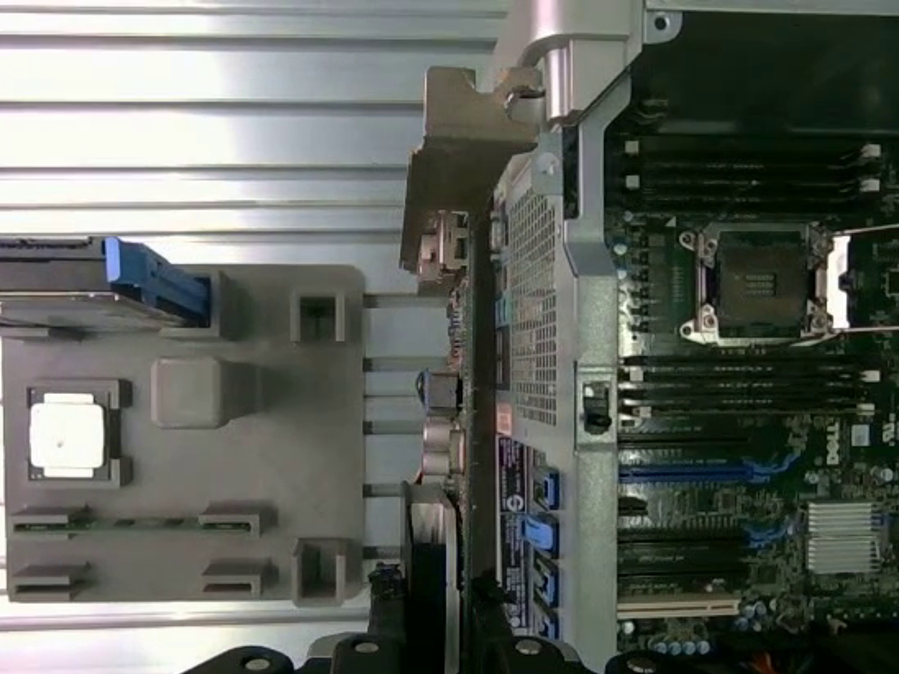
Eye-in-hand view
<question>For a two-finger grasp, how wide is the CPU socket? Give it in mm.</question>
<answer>Around 81 mm across.</answer>
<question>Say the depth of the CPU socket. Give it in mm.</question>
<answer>395 mm.</answer>
